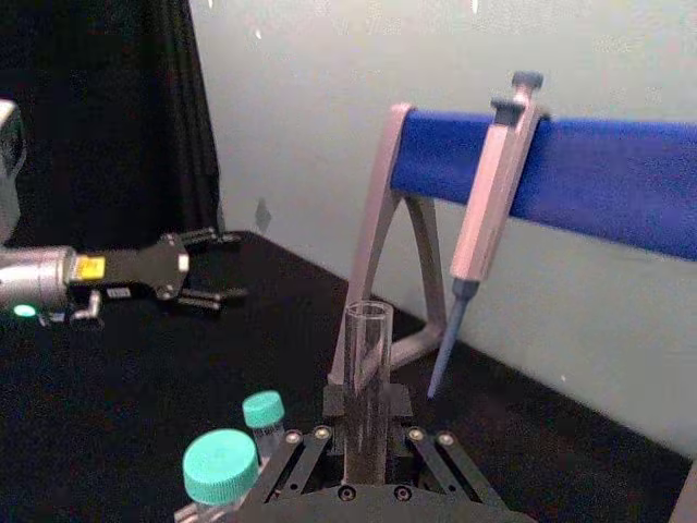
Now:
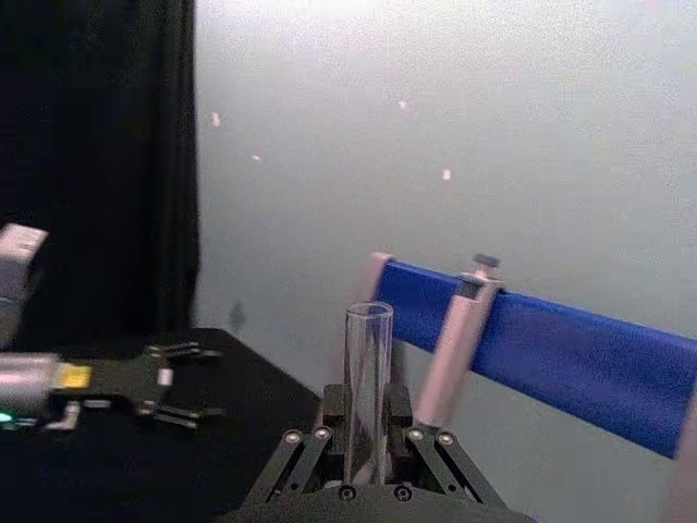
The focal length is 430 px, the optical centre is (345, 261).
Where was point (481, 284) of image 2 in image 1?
[522, 109]
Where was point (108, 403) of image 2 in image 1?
[128, 291]
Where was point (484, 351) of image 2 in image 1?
[524, 192]
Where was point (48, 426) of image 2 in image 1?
[74, 316]
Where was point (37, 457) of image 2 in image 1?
[83, 352]
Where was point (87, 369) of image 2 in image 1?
[103, 259]
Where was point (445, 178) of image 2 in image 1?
[473, 10]
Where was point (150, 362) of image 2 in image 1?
[168, 249]
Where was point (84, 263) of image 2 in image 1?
[103, 177]
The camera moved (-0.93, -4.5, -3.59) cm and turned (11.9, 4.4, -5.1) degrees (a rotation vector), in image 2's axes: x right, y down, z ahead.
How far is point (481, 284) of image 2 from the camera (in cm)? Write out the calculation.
Same point in image 1: (522, 109)
Lens distortion: small
Without the rotation = (522, 109) rotated by (-11.9, -4.4, 5.1) degrees = (485, 220)
Disparity in y = 220 − 284 = -64 px
Pixels from centre = 220 − 261 = -41 px
Depth = (focal length × move down − pixels from centre × move ahead) / disparity = (430 × (-4.5) − (-41) × (-3.59)) / (-64) = (-1935 − 147.19) / (-64) = -2082.19 / (-64) = 32.5 cm
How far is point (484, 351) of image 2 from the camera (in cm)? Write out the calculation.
Same point in image 1: (524, 192)
Lens distortion: small
Without the rotation = (524, 192) rotated by (-11.9, -4.4, 5.1) degrees = (486, 297)
Disparity in y = 297 − 351 = -54 px
Pixels from centre = 297 − 261 = 36 px
Depth = (focal length × move down − pixels from centre × move ahead) / disparity = (430 × (-4.5) − 36 × (-3.59)) / (-54) = (-1935 − (-129.24)) / (-54) = -1805.76 / (-54) = 33.4 cm
